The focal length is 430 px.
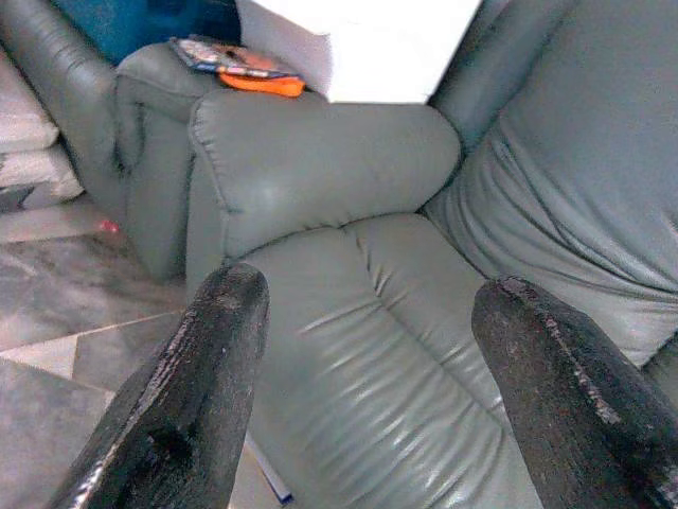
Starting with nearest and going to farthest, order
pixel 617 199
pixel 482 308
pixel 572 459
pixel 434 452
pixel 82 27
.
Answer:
1. pixel 572 459
2. pixel 482 308
3. pixel 434 452
4. pixel 617 199
5. pixel 82 27

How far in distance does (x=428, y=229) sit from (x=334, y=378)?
0.434 m

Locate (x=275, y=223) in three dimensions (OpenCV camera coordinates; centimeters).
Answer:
(-9.6, -4.4, 61.3)

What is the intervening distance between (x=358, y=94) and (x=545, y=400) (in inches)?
30.04

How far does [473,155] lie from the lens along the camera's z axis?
2.933 feet

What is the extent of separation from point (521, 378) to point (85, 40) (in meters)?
1.063

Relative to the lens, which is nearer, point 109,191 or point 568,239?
point 568,239

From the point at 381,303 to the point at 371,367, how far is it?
5.38 inches

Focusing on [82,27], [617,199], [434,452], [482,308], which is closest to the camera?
[482,308]

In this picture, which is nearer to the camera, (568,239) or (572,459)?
(572,459)

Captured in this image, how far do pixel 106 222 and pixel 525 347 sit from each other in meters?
1.187

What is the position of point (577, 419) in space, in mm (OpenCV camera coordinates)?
(34, 24, 63)

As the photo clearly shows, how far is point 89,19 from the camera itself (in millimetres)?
831

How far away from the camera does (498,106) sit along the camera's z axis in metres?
0.884

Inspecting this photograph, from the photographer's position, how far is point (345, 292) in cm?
62.0

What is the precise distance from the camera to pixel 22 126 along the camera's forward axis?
3.081 feet

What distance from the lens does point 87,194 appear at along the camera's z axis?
1108 mm

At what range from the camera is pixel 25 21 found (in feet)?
3.073

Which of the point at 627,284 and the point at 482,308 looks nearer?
the point at 482,308

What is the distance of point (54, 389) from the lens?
2.617 ft

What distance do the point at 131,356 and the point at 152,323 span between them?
8.5 centimetres

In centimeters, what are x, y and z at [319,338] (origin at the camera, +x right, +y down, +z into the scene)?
(-3.1, 10.8, 55.7)

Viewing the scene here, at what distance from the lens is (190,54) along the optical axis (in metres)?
0.660
